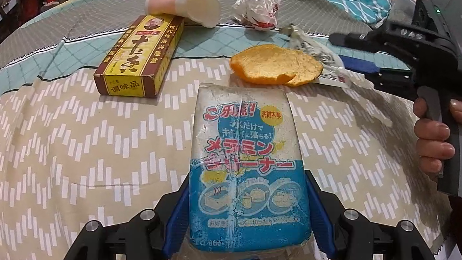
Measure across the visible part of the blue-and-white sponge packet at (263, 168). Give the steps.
Actual size ≈ 5.8 cm
Endpoints: (189, 167), (304, 170)
Apparent size = sqrt((304 - 189)^2 + (170 - 167)^2) = 115 px
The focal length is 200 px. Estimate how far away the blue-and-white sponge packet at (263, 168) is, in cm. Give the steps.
Depth = focal length * actual size / apparent size = 200 * 5.8 / 115 = 10.1 cm
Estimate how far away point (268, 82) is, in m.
0.186
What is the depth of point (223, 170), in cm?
9.4
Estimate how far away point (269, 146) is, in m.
0.105
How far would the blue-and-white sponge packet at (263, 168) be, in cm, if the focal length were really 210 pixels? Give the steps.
Depth = focal length * actual size / apparent size = 210 * 5.8 / 115 = 10.6 cm
